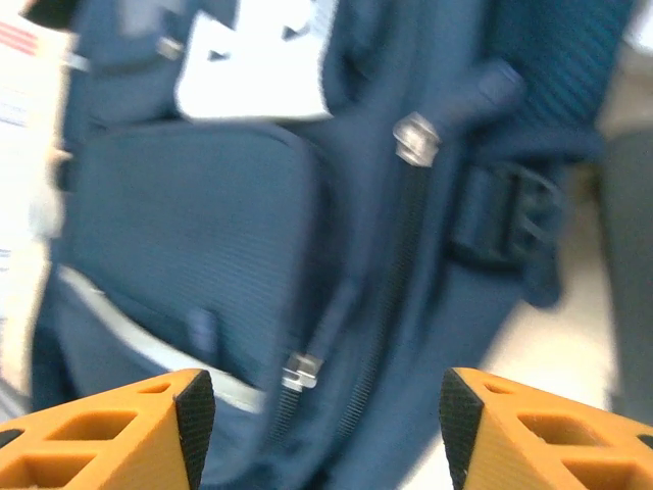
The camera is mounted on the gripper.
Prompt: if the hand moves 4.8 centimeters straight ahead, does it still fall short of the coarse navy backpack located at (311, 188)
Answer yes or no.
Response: Yes.

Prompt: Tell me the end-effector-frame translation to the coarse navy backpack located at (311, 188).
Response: 0.6 centimeters left / 2.4 centimeters up / 7.2 centimeters forward.

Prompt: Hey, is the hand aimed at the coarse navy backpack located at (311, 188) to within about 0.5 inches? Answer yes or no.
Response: No.

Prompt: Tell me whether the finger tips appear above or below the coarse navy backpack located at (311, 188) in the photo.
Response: Below.

